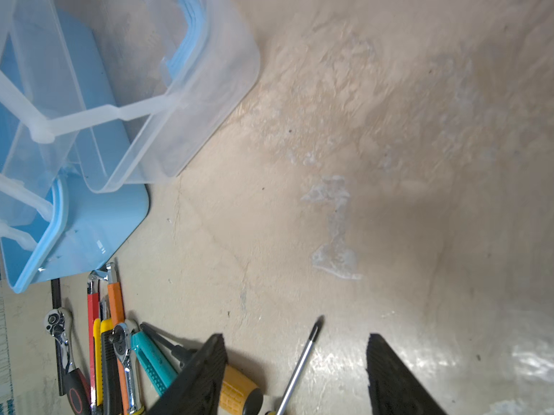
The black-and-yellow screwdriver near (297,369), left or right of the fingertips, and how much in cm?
right: 0.3
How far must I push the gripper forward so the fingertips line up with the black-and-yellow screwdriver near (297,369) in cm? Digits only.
3.7
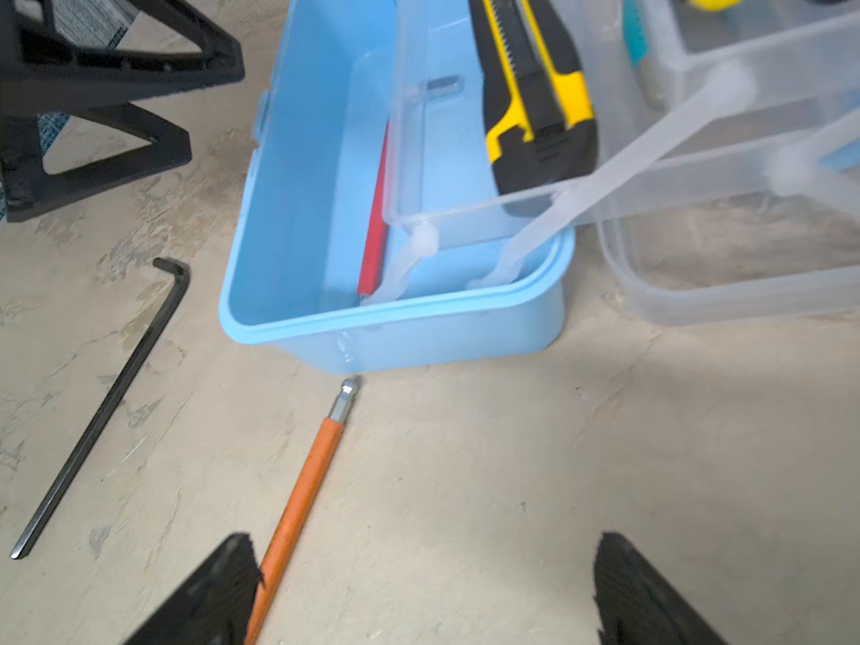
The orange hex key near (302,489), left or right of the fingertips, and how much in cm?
left: 5.9
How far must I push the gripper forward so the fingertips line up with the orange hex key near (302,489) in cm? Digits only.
10.4
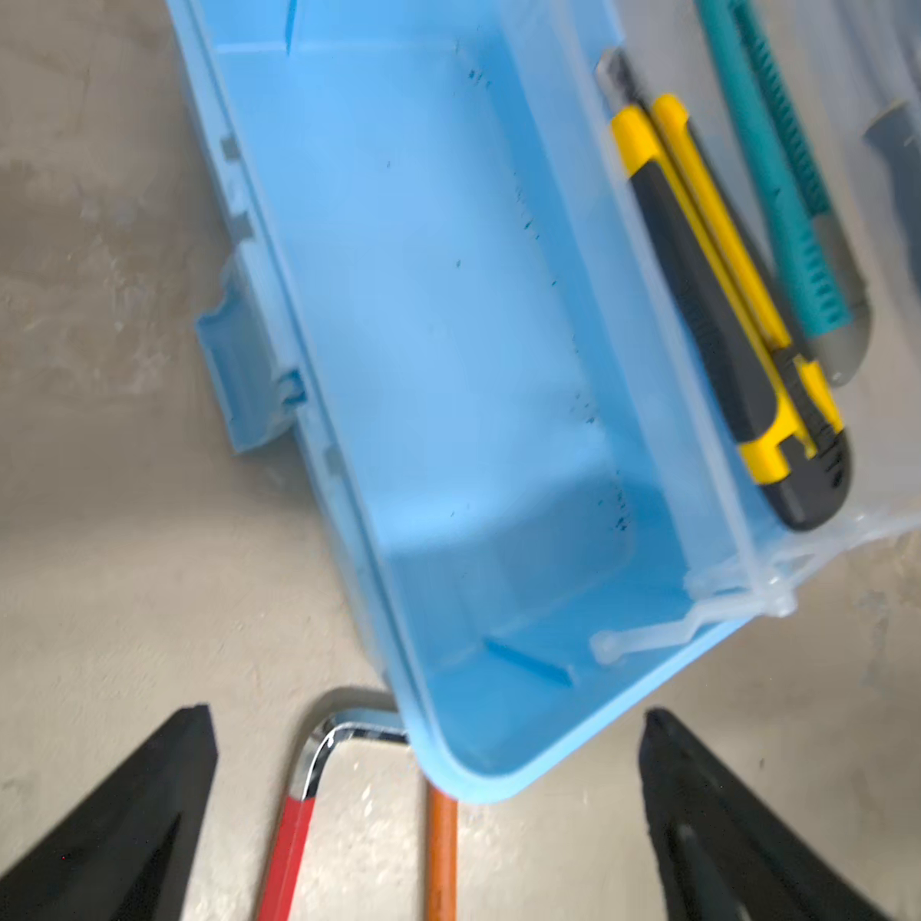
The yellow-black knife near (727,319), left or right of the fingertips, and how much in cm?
right: 10.0
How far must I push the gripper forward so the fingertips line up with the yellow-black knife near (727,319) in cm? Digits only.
10.2
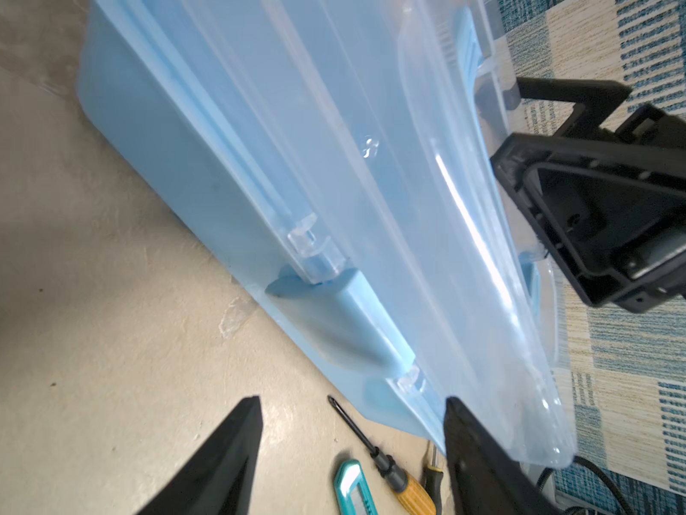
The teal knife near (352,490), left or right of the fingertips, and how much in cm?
right: 0.3
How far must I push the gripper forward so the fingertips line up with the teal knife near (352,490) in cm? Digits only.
5.4
